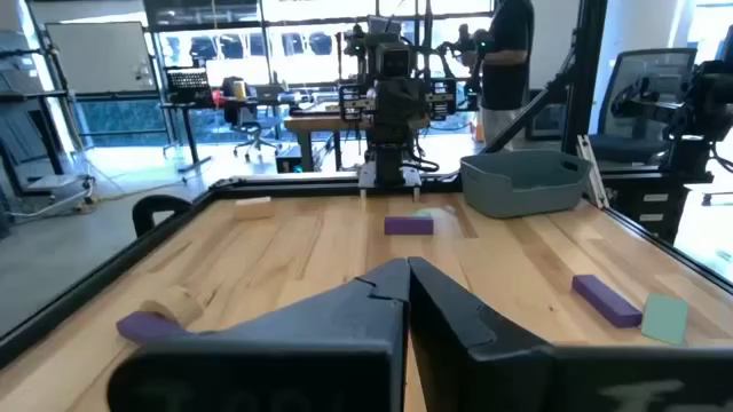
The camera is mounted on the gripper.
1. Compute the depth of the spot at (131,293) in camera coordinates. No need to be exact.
about 18 inches
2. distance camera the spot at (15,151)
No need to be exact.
about 132 inches
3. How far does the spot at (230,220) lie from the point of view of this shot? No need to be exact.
about 26 inches
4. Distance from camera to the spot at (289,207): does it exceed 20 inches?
yes
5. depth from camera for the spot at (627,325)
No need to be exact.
about 14 inches
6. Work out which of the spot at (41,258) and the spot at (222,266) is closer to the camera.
the spot at (222,266)
